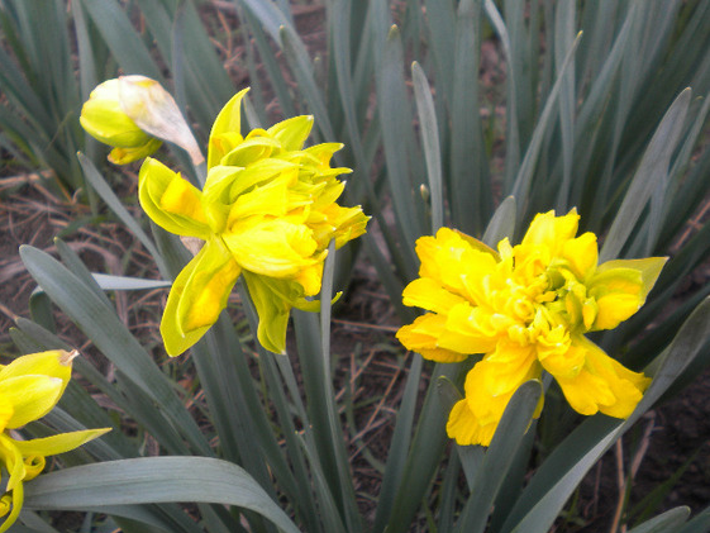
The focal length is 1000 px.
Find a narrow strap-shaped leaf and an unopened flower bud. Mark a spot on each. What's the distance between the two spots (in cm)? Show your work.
Narrow strap-shaped leaf: at (490, 477), depth ≈ 29.9 cm
Unopened flower bud: at (136, 119), depth ≈ 28.6 cm
Gap across the image ≈ 14.8 cm
Depth gap = 29.9 - 28.6 = 1.3 cm
Straight-line distance = √(gap across the image² + depth gap²) = √(14.8² + 1.3²) = 14.9 cm
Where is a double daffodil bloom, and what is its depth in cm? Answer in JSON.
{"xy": [525, 319], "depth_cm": 29.9}
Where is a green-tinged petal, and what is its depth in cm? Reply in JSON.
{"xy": [198, 296], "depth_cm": 27.3}
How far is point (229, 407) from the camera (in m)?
0.345
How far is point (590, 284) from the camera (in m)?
0.308
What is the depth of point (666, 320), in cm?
40.4
